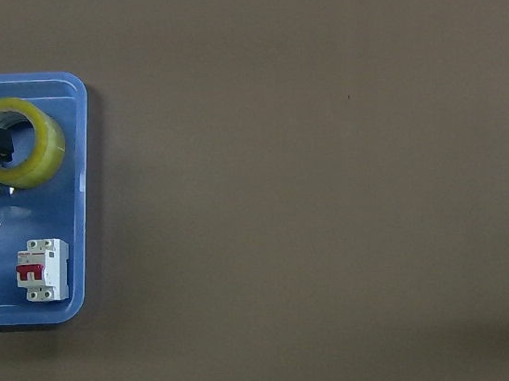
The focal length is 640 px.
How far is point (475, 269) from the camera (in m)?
0.849
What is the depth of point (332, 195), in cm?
86.6
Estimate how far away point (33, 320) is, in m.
0.817
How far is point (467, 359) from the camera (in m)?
0.840
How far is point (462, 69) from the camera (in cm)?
88.4
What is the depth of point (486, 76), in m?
0.881
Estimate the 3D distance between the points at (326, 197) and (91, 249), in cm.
31.7
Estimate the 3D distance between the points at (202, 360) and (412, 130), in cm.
41.9
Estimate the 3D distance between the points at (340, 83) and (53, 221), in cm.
42.9
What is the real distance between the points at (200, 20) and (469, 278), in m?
0.514
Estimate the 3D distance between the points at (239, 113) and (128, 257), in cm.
24.6
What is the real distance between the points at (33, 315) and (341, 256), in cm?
40.4
